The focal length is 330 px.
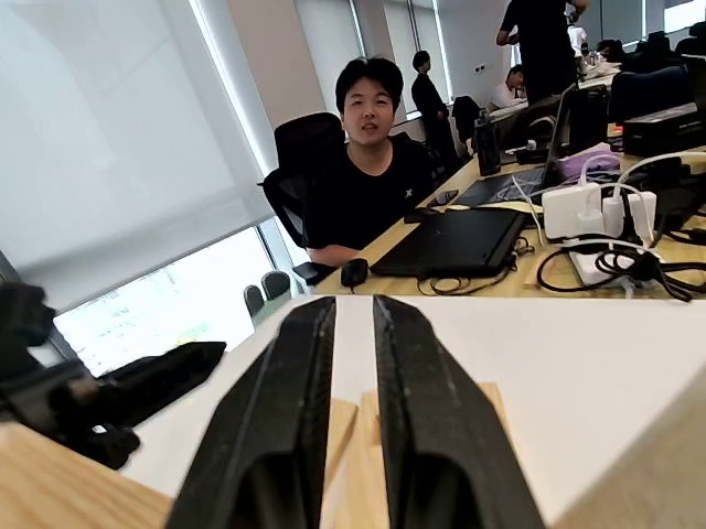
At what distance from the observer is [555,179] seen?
87.3 centimetres

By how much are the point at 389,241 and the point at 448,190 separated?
47.5 cm

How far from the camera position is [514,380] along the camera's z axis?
0.348 m

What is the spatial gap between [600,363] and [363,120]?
0.871 meters

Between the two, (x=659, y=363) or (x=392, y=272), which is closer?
(x=659, y=363)

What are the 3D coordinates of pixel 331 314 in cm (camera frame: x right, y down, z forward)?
(-0.5, 0.8, 8.6)

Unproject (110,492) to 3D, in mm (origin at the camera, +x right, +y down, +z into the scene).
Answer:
(-83, 71, 114)

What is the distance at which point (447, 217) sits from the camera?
0.852 metres

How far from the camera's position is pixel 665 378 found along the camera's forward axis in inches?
11.71

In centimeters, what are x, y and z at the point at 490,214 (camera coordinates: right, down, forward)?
(31.7, -16.0, 77.3)

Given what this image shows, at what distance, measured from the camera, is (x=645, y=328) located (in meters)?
0.355

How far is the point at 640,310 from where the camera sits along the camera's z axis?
0.382m

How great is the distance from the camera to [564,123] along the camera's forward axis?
0.838 meters

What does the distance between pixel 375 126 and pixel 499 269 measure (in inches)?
24.99

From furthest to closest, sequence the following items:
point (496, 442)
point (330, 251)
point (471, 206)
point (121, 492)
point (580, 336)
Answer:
point (330, 251) > point (471, 206) > point (580, 336) > point (121, 492) > point (496, 442)

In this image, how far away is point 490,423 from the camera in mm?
59

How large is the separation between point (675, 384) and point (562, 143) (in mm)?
796

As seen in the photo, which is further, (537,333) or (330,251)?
(330,251)

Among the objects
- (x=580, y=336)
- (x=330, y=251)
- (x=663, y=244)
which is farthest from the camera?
(x=330, y=251)

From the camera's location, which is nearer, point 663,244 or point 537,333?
point 537,333

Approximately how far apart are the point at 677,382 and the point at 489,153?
110.4 cm

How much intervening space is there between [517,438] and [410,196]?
3.220 feet

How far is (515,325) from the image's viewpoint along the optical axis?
42.3 cm
